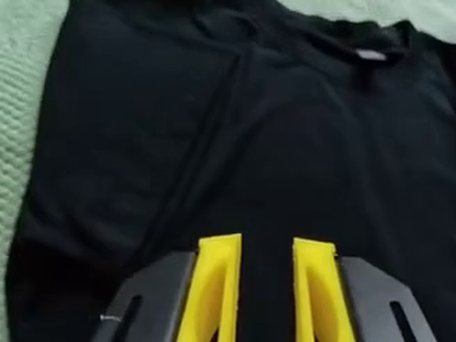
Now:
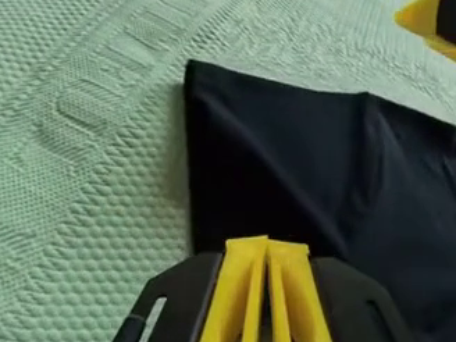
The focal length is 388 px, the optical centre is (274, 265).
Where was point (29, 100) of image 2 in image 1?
out of view
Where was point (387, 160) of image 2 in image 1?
[102, 42]
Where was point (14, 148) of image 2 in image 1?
out of view
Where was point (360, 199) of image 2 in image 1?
[67, 94]
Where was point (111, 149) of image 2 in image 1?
out of view
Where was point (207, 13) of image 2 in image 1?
out of view
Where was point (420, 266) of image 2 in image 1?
[164, 134]
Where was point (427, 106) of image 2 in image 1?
out of view
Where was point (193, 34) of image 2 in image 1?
out of view
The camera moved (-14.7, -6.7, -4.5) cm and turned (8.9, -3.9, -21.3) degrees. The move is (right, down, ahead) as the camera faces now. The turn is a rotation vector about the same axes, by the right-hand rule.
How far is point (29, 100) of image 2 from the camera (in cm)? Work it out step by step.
Match in image 1: out of view, so can't triangulate
Estimated depth ≈ 22.7 cm
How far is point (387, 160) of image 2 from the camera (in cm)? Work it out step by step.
Match in image 1: (102, 42)
Lens distortion: too large to triangulate
Estimated depth ≈ 32.2 cm
